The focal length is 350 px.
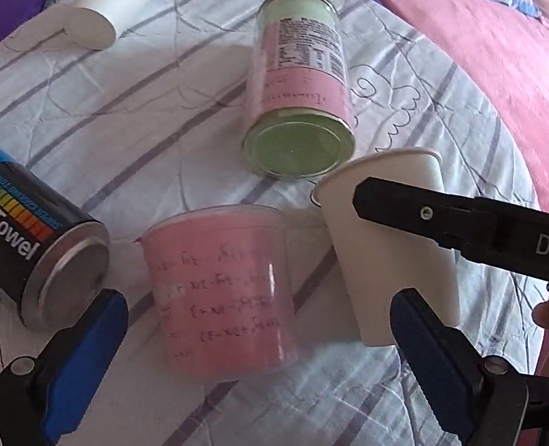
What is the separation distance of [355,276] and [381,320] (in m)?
0.025

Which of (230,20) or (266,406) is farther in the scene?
(230,20)

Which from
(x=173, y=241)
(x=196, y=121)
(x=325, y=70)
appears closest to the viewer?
(x=173, y=241)

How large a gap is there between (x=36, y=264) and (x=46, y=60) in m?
0.227

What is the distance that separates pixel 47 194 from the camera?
0.143 m

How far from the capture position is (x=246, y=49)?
0.272 metres

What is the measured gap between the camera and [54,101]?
22.1 cm

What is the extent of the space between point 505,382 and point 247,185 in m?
0.179

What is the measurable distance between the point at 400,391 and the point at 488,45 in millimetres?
821

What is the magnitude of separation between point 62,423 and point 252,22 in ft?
1.085

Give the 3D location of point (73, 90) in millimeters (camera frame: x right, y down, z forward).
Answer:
(-157, -102, 228)

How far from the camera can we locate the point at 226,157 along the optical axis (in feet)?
0.731

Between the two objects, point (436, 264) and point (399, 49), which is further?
point (399, 49)

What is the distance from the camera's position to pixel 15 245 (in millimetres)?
116

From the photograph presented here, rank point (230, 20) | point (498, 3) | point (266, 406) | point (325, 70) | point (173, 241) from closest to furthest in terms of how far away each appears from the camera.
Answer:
point (173, 241) → point (266, 406) → point (325, 70) → point (230, 20) → point (498, 3)

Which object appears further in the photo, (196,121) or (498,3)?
(498,3)

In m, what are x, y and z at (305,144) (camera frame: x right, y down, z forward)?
(0.017, -0.043, 0.191)

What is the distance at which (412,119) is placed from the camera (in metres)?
0.264

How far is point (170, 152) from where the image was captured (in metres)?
0.217

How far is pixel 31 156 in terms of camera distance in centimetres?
19.8

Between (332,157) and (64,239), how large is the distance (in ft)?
0.492

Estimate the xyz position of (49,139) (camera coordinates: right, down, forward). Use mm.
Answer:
(-159, -56, 206)

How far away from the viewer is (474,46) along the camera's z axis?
0.621m
